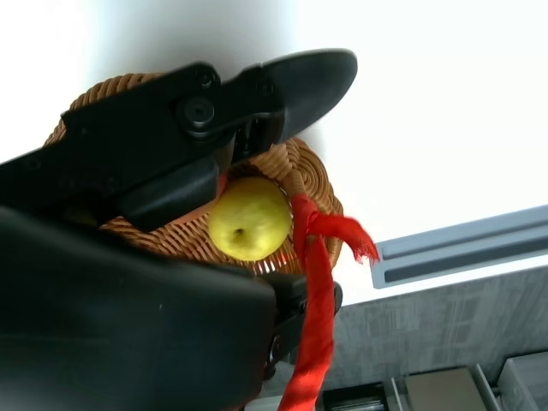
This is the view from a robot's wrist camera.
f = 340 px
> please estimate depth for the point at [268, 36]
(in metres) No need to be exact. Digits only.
0.21
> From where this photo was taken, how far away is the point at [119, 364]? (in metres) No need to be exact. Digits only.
0.05
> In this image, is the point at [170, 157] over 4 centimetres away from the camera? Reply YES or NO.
YES
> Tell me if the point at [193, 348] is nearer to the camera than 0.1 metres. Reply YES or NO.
YES
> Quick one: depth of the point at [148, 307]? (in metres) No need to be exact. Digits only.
0.06
